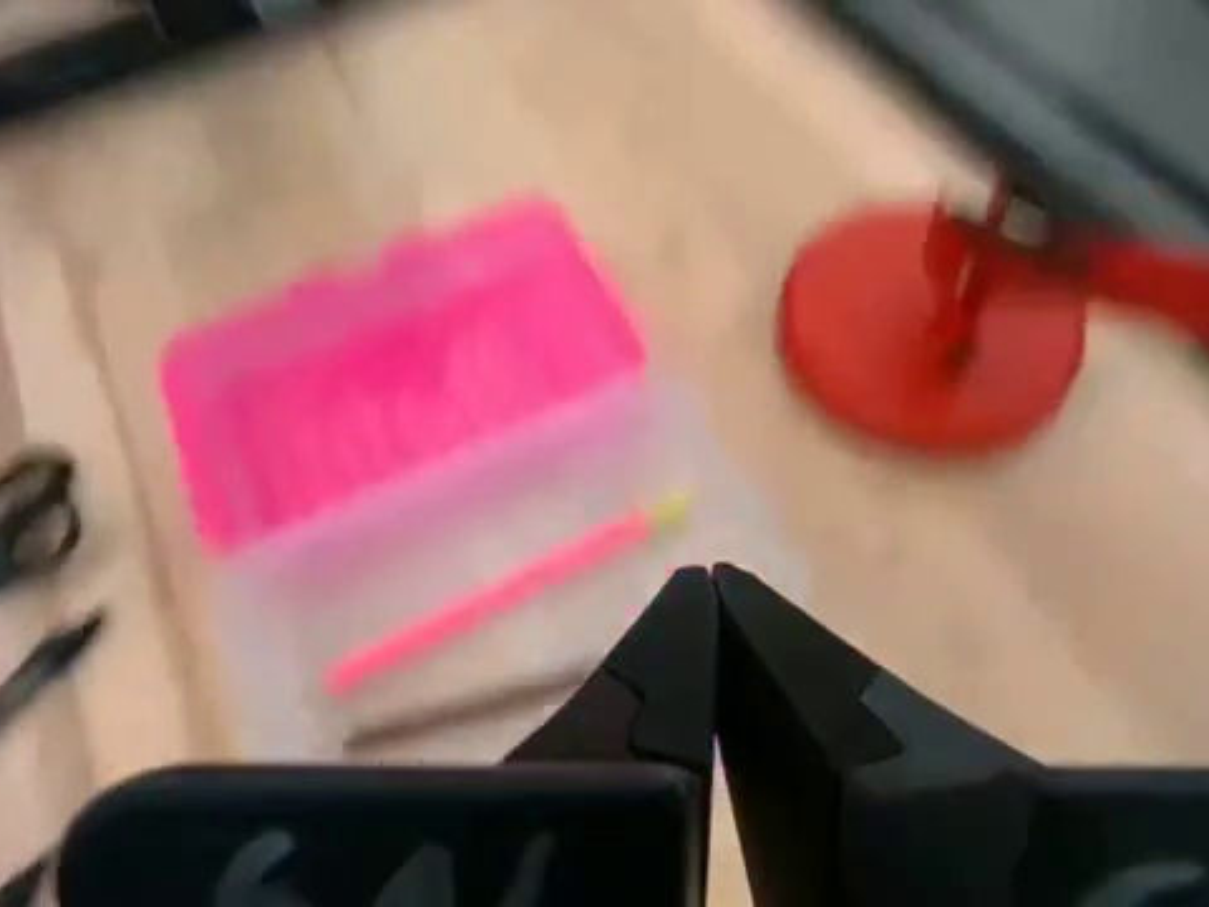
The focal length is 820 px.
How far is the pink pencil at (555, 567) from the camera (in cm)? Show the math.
True size ≈ 17.8 cm
Endpoints: (326, 684), (688, 500)
Size in pixels = √((688 - 326)² + (684 - 500)²) = 406 px
Distance from the camera = focal length × true size / size in pixels = 820 × 17.8 / 406 = 36.0 cm
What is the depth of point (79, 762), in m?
0.338
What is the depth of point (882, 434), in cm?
37.8
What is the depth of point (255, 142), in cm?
52.9
